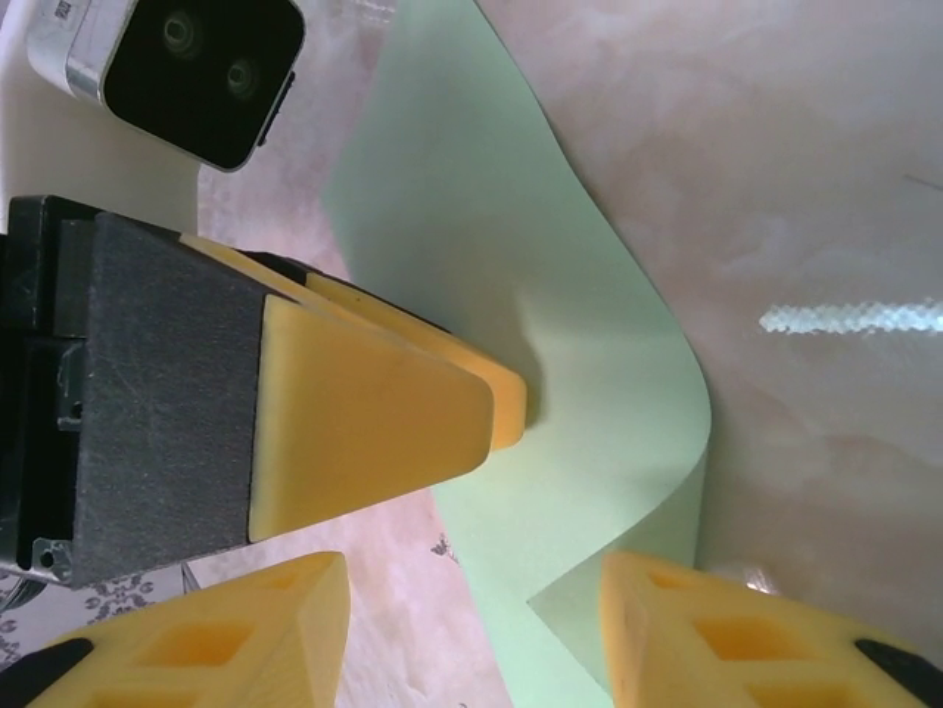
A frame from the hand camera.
What's the vertical misalignment between the gripper heading and the paper at x=466, y=221, seen in the wrist cam? (in cm) Up by 3.9 cm
From this vantage point, how far off is the paper at x=466, y=221? (in cm) About 15.0 cm
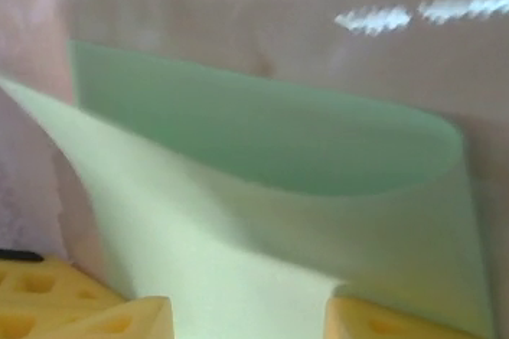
What's the vertical misalignment between the gripper heading and the green paper at x=253, y=196, seen in the wrist cam? (in cm) Up by 1.7 cm
From this vantage point, how far off is the green paper at x=253, y=196? (in cm) About 9.7 cm
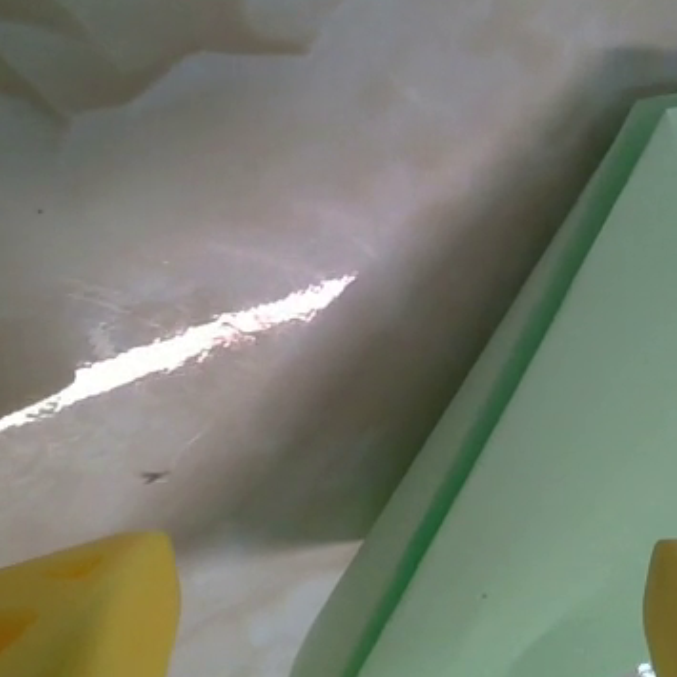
From this vantage point, how far off is the paper at x=592, y=439? (in cm) About 13.4 cm
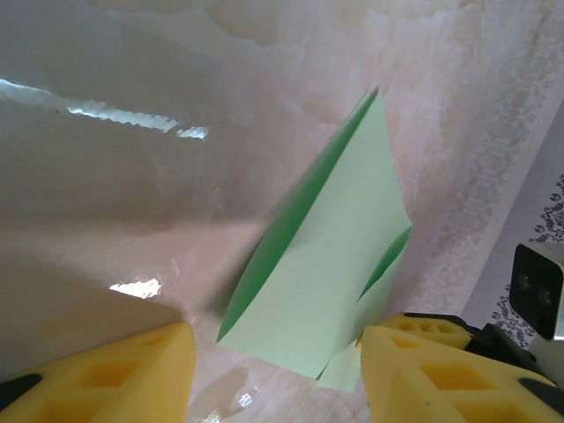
From this vantage point, how far off is the paper at x=331, y=248? (in cm) About 13.7 cm
